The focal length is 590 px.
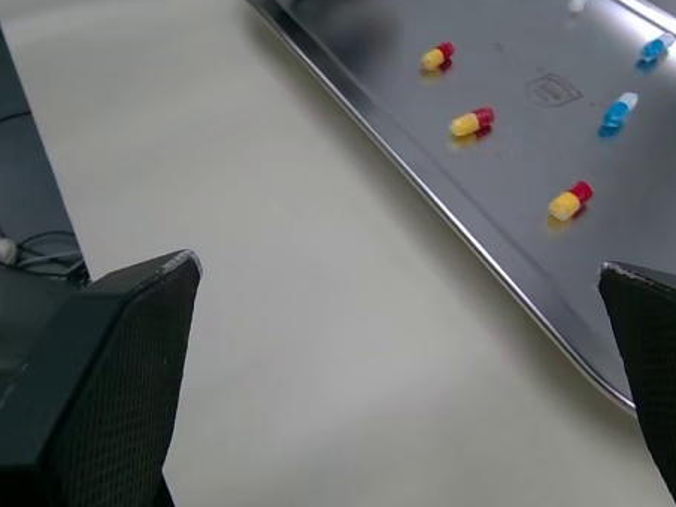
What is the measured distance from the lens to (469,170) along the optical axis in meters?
0.229

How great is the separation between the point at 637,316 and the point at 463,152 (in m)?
0.155

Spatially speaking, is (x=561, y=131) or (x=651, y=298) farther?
(x=561, y=131)

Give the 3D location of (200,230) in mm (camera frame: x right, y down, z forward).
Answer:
(-51, -9, 221)

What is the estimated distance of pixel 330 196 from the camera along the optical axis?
0.754ft

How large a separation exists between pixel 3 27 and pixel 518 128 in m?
0.269

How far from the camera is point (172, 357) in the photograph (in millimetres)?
90

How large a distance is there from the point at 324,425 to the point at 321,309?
4.0 centimetres

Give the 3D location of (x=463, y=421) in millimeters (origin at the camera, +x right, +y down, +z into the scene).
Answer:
(37, 50, 172)

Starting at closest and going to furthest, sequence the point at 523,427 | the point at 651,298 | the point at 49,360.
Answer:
the point at 49,360 → the point at 651,298 → the point at 523,427

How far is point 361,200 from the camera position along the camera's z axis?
0.747 ft

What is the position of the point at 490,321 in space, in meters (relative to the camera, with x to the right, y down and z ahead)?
(0.051, 0.023, 0.193)

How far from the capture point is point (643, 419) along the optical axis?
0.089 metres

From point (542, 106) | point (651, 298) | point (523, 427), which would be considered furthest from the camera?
point (542, 106)

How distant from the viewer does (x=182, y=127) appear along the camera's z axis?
25.8 centimetres

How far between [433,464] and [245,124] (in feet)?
0.537

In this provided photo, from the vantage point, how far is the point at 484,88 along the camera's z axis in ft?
0.874

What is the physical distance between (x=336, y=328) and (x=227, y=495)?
0.196 ft

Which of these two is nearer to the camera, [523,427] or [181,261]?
[181,261]

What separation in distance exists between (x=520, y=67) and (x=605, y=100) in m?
0.043

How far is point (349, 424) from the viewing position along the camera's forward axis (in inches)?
6.82

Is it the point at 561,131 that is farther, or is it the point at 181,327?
the point at 561,131

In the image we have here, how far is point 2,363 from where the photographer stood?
341 millimetres
